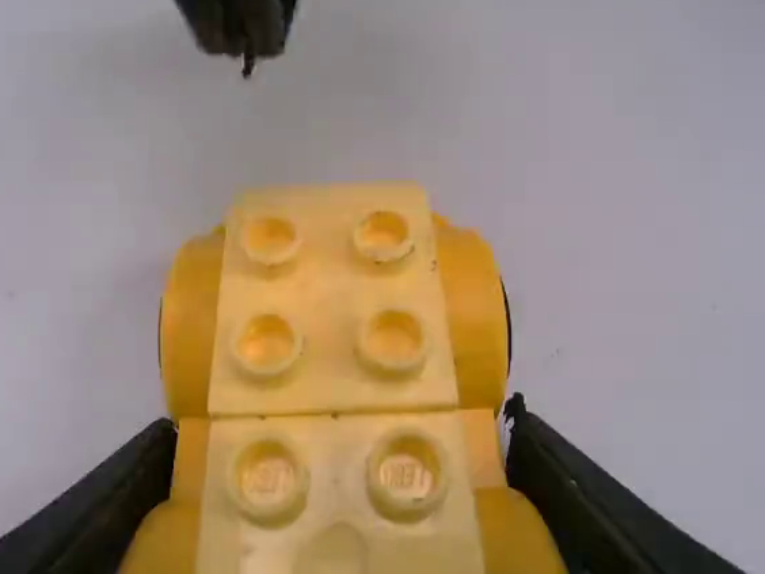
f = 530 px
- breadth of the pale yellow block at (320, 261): 2.9 cm
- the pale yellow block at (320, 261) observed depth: 7.0 cm
